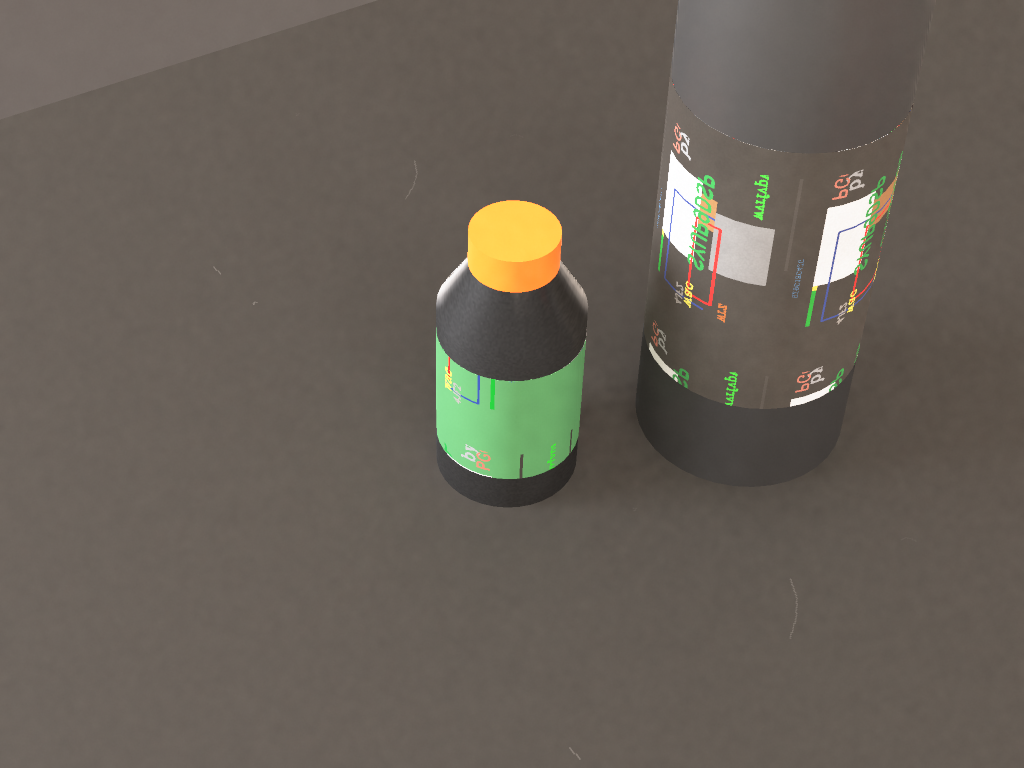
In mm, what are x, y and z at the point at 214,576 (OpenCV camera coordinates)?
(-100, 65, 634)

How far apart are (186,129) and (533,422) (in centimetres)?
25.7

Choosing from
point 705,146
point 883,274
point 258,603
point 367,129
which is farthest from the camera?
point 367,129

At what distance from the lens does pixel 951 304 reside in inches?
29.12

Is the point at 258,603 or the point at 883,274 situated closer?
the point at 258,603

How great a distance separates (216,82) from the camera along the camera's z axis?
82.7cm

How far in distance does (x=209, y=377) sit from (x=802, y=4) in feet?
0.909

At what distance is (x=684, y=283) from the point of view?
2.029ft

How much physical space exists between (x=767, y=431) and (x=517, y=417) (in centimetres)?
8.9

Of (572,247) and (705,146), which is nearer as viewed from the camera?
(705,146)

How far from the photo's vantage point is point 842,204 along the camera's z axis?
58.0 cm

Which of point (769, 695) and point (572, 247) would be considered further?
point (572, 247)

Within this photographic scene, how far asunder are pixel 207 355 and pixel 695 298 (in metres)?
0.197

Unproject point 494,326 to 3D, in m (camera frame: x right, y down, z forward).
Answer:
(-0.006, -0.018, 0.605)

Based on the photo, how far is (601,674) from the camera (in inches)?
24.04

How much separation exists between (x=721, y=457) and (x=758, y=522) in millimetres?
26

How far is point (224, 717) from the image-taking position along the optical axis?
59.5 cm

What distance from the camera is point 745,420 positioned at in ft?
2.118

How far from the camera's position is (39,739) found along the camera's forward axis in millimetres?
587

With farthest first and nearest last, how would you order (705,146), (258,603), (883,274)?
(883,274), (258,603), (705,146)

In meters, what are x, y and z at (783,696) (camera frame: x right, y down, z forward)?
(0.087, 0.100, 0.607)

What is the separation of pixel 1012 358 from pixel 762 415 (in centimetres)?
13.1

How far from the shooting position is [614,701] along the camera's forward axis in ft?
1.980
